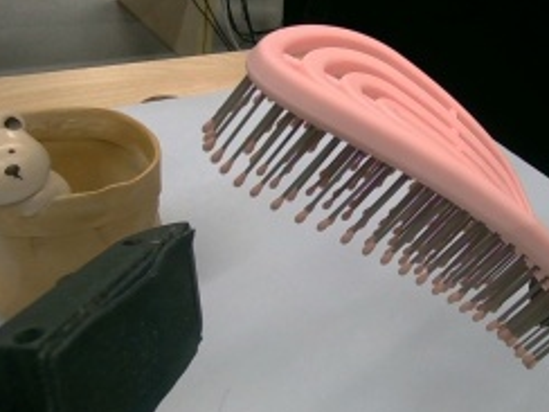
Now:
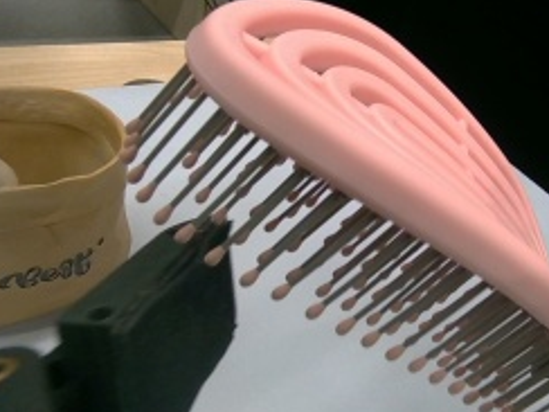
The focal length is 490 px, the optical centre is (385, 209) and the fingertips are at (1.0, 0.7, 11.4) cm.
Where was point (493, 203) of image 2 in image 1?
[483, 173]
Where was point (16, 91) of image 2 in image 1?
[59, 112]
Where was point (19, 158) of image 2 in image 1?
[65, 171]
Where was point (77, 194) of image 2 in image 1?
[121, 199]
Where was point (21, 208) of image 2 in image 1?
[75, 213]
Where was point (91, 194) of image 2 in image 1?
[132, 199]
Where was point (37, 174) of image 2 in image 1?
[81, 184]
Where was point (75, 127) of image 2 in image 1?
[110, 141]
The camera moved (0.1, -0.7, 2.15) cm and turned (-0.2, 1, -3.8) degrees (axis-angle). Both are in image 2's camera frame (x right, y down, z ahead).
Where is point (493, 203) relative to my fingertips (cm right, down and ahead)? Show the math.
Match in image 1: (483, 173)
Lens distortion: small
Without the rotation = (483, 173) rotated by (0.2, -1, 3.8) degrees = (476, 178)
Disparity in y = 178 − 203 = -25 px
Pixels from centre = 178 − 209 = -31 px
Depth = (focal length × move down − pixels from centre × move ahead) ÷ disparity = (490 × (-0.7) − (-31) × 2.15) ÷ (-25) = (-343 − (-66.65)) ÷ (-25) = -276.35 ÷ (-25) = 11.1 cm
Right of the camera = (x − centre x) × depth ÷ focal length = (493 − 385) × 11.1 ÷ 490 = 2.4 cm
Down from the camera = (y − centre y) × depth ÷ focal length = (203 − 209) × 11.1 ÷ 490 = -0.1 cm
Offset = (right, down, depth) − fingertips = (2.4, -0.1, 11.1) − (1.0, 0.7, 11.4) = (1.4, -0.8, -0.3) cm
Would closing now pinch that exact spot? yes
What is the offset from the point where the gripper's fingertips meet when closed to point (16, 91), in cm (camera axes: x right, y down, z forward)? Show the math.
Match in image 1: (59, 112)
Lens distortion: small
Without the rotation = (59, 112) rotated by (0.2, -1, 3.8) degrees = (54, 87)
Disparity in x = 54 − 16 = 38 px
Pixels from centre = 54 − 385 = -331 px
Depth = (focal length × move right − pixels from centre × move ahead) ÷ disparity = (490 × 0.1 − (-331) × 2.15) ÷ 38 = (49 − (-711.65)) ÷ 38 = 760.65 ÷ 38 = 20.0 cm
Right of the camera ≈ -15.2 cm
Down from the camera ≈ -4.9 cm
Offset = (right, down, depth) − fingertips = (-15.2, -4.9, 20.0) − (1.0, 0.7, 11.4) = (-16.2, -5.6, 8.6) cm
Would closing now pinch that exact spot? no
